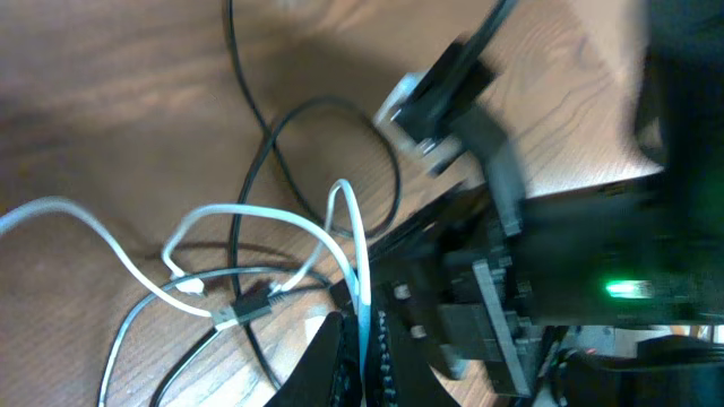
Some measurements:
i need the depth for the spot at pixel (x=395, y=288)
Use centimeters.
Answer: about 15.6 centimeters
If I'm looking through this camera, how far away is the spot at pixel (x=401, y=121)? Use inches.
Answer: about 5.8 inches
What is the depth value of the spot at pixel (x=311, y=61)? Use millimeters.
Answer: about 340 millimeters
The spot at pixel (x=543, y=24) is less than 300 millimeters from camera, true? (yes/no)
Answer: no
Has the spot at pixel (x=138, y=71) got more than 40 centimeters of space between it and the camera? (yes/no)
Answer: no
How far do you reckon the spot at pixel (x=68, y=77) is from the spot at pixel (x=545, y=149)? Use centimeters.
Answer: about 51.5 centimeters
